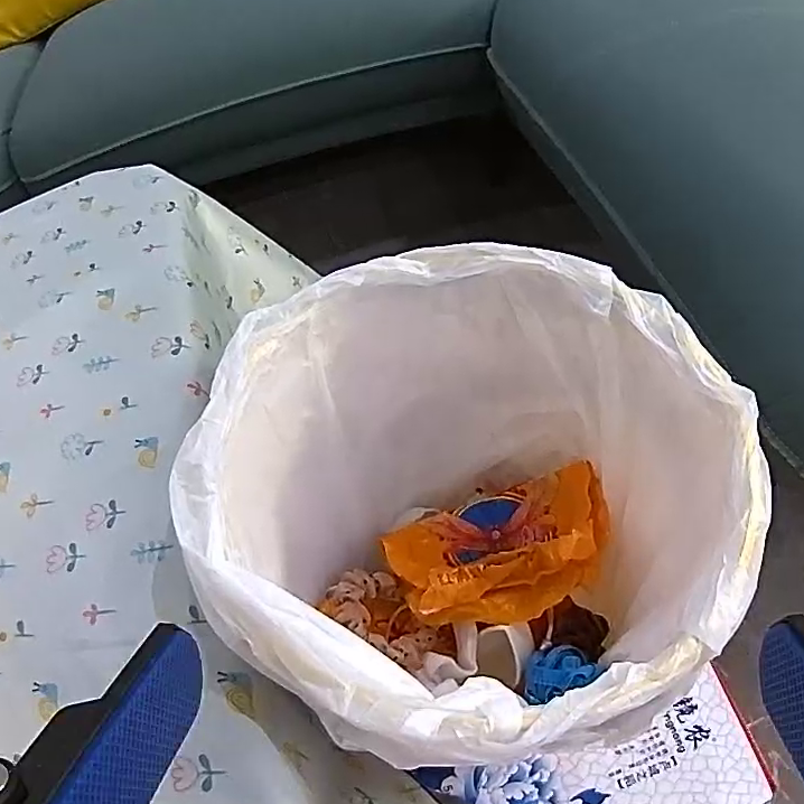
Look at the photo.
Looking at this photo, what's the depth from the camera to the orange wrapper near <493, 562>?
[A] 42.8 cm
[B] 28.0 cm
A
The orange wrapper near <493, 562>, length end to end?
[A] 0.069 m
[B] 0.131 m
B
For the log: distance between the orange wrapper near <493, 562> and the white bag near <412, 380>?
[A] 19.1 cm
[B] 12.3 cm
B
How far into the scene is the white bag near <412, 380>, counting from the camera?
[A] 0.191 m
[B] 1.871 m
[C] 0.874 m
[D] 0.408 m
D
